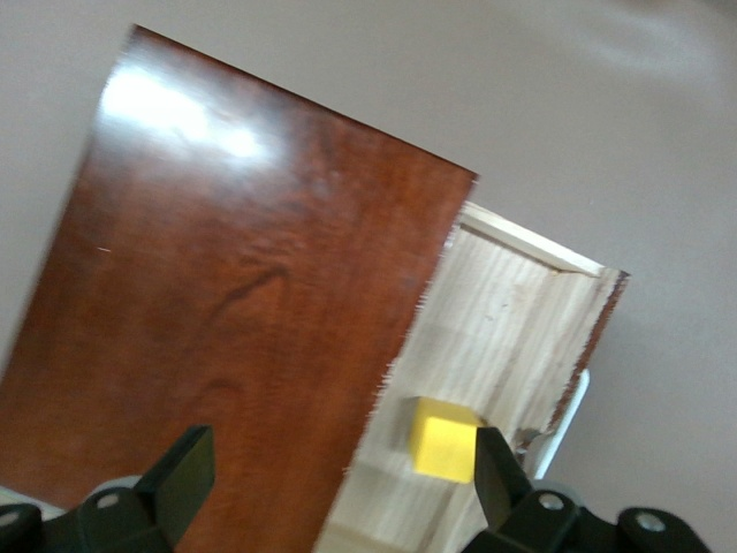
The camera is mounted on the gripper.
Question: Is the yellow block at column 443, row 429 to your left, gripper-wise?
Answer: No

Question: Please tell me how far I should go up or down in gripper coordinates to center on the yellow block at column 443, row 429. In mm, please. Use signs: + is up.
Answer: -72

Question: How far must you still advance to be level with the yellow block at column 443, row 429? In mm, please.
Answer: 186

